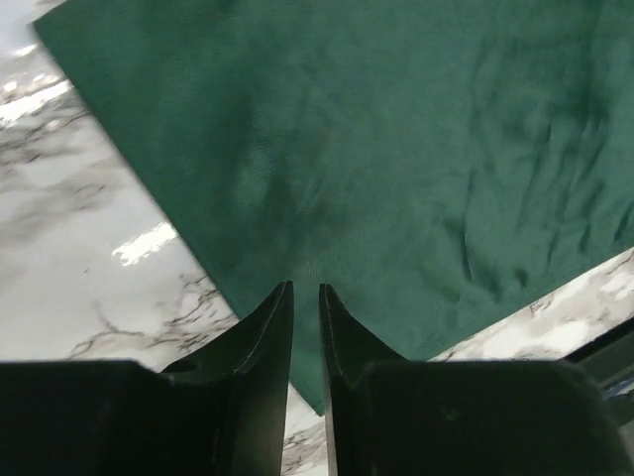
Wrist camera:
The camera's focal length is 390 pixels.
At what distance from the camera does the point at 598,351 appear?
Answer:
approximately 0.307m
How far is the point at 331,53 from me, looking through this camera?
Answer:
approximately 0.155m
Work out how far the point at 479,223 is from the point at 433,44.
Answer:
approximately 0.097m
